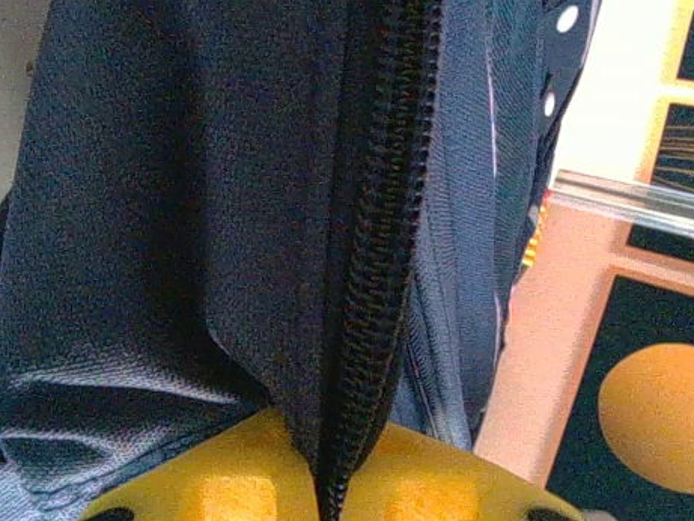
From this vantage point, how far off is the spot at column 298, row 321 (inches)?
~3.1 in
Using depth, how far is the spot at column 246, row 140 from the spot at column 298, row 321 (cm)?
~2.6 cm
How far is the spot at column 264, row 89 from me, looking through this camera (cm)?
~7.9 cm
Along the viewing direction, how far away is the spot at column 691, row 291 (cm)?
~80.3 cm
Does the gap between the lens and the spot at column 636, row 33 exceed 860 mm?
no
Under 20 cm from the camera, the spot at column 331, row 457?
yes
